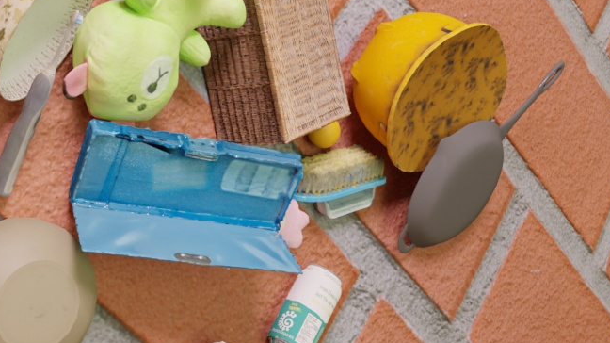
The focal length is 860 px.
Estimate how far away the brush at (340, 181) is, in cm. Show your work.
Opposite edges: (300, 182), (385, 182)
Actual size across the line of sight: about 10.3 cm
Size in pixels = 385 - 300 = 85 px
Depth = focal length * actual size / size in pixels = 860 * 10.3 / 85 = 104.2 cm
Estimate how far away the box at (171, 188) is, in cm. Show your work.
Opposite edges: (71, 183), (288, 207)
Actual size across the line of sight: about 21.4 cm
Size in pixels = sqrt((288 - 71)^2 + (207 - 183)^2) = 218 px
Depth = focal length * actual size / size in pixels = 860 * 21.4 / 218 = 84.4 cm
